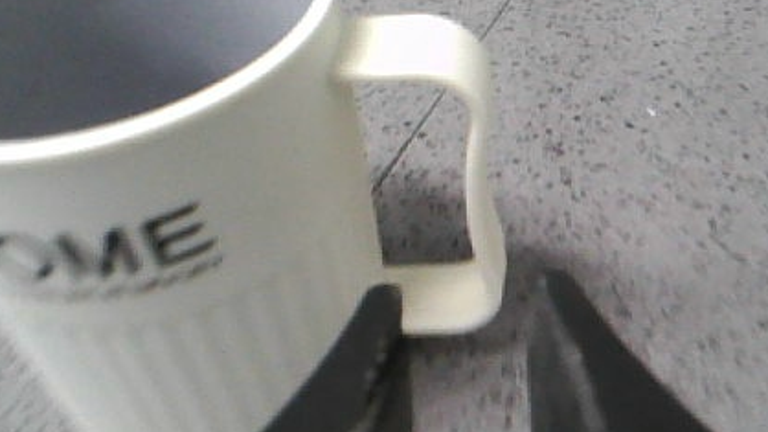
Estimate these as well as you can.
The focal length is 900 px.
For the arm to point straight at the cup at (112, 103), its up/down shift in the gripper's own frame is 0.3 cm up.
Aligning the TCP with the cup at (112, 103) requires a shift to the left.
The cup at (112, 103) lies at roughly 18.8 cm from the camera.
